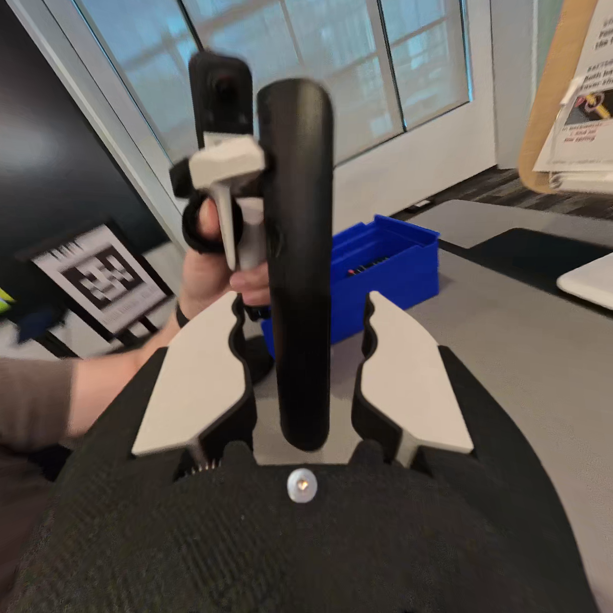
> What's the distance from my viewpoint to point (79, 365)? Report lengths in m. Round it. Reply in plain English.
Along the camera's viewing axis, point (79, 365) is 0.37 meters out.
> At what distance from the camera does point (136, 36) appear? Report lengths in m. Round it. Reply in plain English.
Point (136, 36) sits 2.05 meters from the camera.
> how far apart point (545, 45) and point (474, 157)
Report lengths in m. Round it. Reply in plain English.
The actual distance between point (545, 45) and point (474, 157) is close to 0.88 meters.
